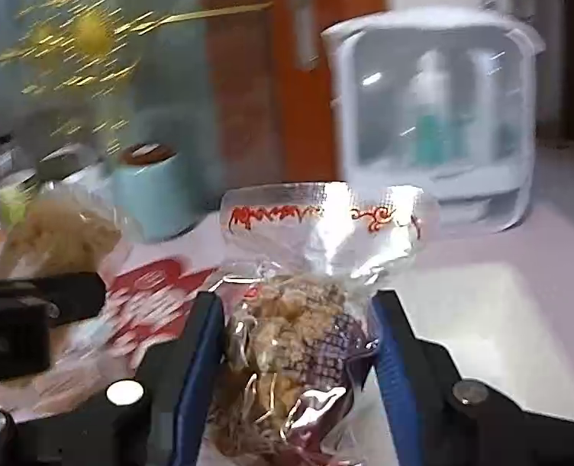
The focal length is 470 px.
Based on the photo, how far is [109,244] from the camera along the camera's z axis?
0.174 m

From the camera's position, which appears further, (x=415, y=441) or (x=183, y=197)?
(x=183, y=197)

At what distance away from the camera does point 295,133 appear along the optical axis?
761mm

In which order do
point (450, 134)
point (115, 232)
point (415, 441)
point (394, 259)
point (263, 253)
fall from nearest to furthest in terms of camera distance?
point (415, 441)
point (394, 259)
point (263, 253)
point (115, 232)
point (450, 134)

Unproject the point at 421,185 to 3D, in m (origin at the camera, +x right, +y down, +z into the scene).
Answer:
(0.171, -0.058, 0.574)

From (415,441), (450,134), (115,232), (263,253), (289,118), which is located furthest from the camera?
(289,118)

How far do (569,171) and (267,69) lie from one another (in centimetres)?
245.0

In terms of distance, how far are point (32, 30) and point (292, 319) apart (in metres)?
0.814

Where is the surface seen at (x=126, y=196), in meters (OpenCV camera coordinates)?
(-0.249, -0.053, 0.693)

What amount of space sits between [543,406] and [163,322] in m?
0.418

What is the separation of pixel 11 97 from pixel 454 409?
0.897 m

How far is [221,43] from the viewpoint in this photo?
71.1 cm

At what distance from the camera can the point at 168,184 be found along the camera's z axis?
27.25 inches

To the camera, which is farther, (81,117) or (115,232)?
(81,117)

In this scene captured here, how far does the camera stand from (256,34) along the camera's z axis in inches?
27.47

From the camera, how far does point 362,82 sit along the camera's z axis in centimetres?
55.0

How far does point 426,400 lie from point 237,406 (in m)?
0.046

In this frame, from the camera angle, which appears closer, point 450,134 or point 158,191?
point 450,134

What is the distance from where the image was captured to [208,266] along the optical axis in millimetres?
645

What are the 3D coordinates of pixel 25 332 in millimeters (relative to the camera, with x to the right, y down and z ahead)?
(-66, 27, 104)

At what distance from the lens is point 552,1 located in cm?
256.1

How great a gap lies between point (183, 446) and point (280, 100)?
0.710m

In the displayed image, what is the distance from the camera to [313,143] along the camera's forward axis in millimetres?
766
